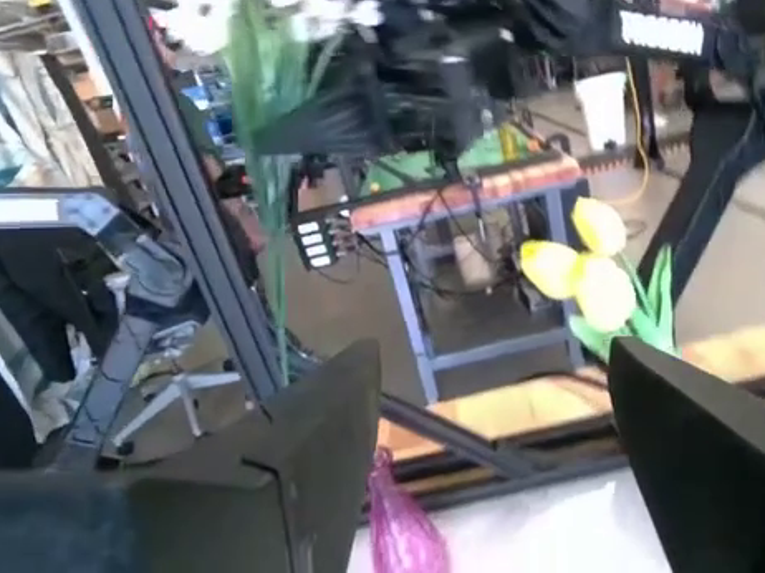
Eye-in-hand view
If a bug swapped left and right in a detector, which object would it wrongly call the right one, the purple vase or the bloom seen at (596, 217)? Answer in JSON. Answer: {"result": "the purple vase"}
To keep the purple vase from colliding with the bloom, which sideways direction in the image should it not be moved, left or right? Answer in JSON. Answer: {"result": "right"}
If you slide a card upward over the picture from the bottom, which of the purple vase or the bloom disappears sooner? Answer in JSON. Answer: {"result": "the purple vase"}
